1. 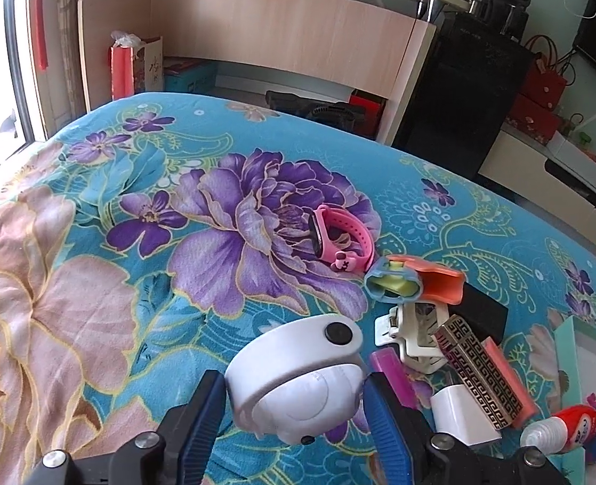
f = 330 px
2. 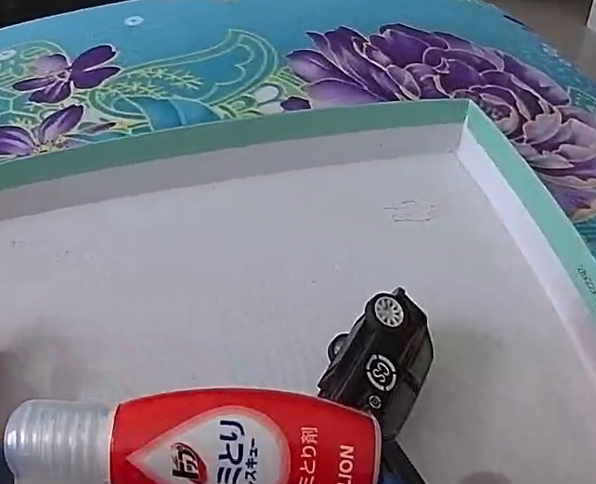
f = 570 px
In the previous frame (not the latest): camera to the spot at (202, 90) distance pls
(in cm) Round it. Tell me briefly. Somewhere near 150 centimetres.
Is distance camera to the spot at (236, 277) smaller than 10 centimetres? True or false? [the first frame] false
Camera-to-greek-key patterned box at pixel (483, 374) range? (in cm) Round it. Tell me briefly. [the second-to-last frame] Maybe 16 centimetres.
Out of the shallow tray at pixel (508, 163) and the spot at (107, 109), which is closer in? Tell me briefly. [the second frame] That's the shallow tray at pixel (508, 163).
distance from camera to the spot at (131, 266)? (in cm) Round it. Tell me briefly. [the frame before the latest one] Roughly 22 centimetres.
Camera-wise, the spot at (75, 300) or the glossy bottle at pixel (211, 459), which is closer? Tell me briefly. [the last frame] The closer one is the glossy bottle at pixel (211, 459).
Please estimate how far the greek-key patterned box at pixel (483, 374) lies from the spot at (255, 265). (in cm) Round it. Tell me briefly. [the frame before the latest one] roughly 17 centimetres
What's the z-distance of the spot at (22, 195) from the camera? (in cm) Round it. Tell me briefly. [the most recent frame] It's roughly 23 centimetres from the lens.
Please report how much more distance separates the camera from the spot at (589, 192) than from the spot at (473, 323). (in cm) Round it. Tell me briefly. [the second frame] Roughly 6 centimetres.
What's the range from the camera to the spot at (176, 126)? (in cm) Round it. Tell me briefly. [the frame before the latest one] That's 37 centimetres.
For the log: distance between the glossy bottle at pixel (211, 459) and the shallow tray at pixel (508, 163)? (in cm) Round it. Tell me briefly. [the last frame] Straight line: 19 centimetres.
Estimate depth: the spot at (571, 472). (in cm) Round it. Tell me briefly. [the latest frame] Roughly 17 centimetres from the viewpoint.
